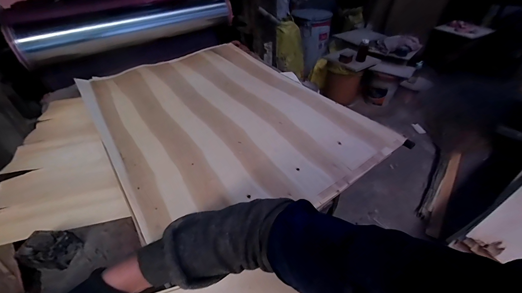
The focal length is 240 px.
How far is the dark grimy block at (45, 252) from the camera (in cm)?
61.9
